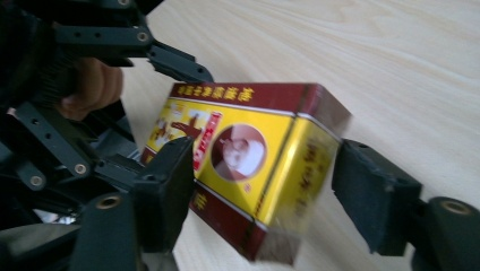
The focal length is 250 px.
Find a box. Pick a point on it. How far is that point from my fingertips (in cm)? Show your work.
Where the fingertips would meet: at (259, 149), depth: about 11.2 cm
Box: at (265, 127), depth: about 8.9 cm
Ahead = object depth - fingertip depth = 8.9 - 11.2 = -2.3 cm
Right of the fingertips: about 0.1 cm
Down from the fingertips: about -1.0 cm
Distance = sqrt(ahead^2 + right^2 + down^2) = sqrt((-2.3)^2 + 0.1^2 + (-1.0)^2) = 2.5 cm
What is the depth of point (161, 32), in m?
0.40
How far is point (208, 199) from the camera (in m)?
0.10
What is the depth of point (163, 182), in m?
0.07
